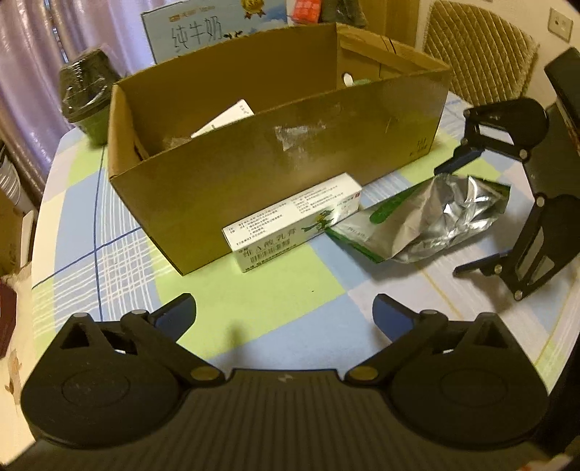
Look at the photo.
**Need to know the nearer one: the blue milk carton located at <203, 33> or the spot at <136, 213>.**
The spot at <136, 213>.

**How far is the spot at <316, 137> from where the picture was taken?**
19.7 cm.

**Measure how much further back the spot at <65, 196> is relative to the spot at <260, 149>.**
15.3 cm.

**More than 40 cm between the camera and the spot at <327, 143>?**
No.

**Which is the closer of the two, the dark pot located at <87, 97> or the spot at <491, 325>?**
The spot at <491, 325>.

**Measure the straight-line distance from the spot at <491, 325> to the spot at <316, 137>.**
17.0 cm.

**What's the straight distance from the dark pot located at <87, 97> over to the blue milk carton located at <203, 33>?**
23.2 cm.

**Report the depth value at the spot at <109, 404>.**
4.2 cm.

